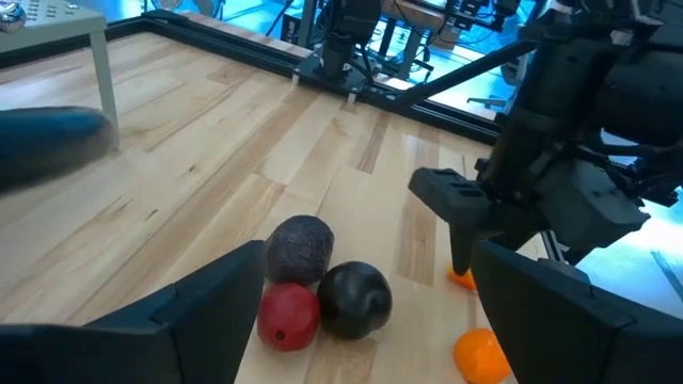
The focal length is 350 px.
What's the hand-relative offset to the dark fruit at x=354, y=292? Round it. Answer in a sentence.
The end effector reaches the dark fruit at x=354, y=292 with its fingertips after moving 0cm left, 10cm down and 12cm forward.
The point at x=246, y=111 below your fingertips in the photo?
No.
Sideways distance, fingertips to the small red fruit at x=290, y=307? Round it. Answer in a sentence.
Lining my fingers up with the small red fruit at x=290, y=307 takes a sideways move of 5cm left.
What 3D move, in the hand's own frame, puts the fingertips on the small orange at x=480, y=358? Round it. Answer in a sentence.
I can touch the small orange at x=480, y=358 with my fingertips by moving 9cm right, 15cm down and 11cm forward.
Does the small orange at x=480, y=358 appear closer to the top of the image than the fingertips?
No.
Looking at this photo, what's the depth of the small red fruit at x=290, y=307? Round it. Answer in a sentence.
The distance between the lens and the small red fruit at x=290, y=307 is 23cm.
